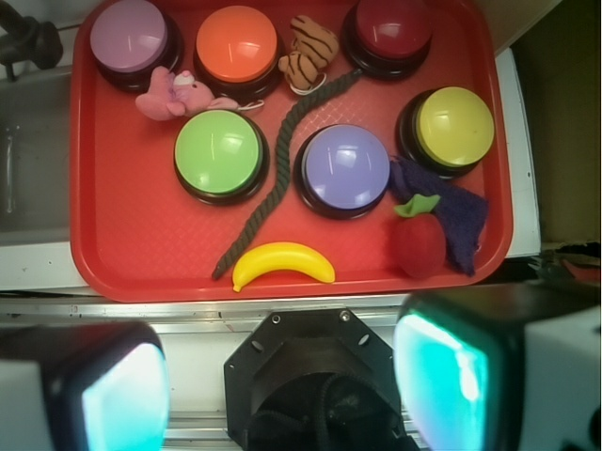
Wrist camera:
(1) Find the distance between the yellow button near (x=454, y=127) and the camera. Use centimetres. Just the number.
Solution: 26.0
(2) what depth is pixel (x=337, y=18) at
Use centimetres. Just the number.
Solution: 28.8
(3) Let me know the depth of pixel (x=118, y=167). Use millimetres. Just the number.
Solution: 283
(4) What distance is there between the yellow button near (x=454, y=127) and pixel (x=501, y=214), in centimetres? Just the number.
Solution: 9.6
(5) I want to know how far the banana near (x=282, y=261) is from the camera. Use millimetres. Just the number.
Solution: 264
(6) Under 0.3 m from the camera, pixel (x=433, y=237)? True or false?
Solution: true
